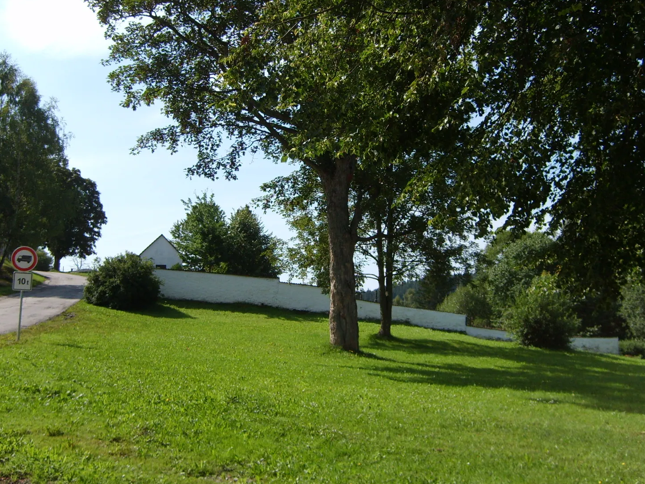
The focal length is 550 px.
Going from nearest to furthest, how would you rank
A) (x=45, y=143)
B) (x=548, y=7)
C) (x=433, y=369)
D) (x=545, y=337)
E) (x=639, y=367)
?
(x=548, y=7), (x=433, y=369), (x=639, y=367), (x=545, y=337), (x=45, y=143)

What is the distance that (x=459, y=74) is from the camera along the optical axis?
8.06m

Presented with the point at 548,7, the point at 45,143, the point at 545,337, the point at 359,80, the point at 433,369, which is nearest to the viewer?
the point at 548,7

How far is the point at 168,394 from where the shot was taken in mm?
8754

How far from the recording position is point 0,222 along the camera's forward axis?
36230 millimetres

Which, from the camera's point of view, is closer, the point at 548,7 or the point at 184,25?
the point at 548,7

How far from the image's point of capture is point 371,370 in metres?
15.1

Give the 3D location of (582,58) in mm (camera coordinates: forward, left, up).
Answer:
(7112, -3334, 2349)

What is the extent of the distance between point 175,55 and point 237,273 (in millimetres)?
29277

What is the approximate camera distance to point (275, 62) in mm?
10316

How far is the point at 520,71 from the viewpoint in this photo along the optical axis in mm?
8066

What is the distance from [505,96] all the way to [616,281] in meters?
3.30

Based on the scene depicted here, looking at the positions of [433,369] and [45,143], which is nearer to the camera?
[433,369]

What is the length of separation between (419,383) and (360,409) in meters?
4.66

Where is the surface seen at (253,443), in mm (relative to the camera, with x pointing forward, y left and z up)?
(6450, 804, -2346)

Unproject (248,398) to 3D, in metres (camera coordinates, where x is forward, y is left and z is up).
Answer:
(8.89, 1.19, -2.50)

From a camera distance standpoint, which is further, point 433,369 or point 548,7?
point 433,369

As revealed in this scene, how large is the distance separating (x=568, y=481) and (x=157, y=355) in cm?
1013

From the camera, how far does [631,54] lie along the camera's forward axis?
6.47 meters

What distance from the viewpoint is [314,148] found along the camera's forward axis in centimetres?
992

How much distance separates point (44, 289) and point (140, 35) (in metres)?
23.0

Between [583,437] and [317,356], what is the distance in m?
9.85

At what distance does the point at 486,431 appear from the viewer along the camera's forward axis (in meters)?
8.24
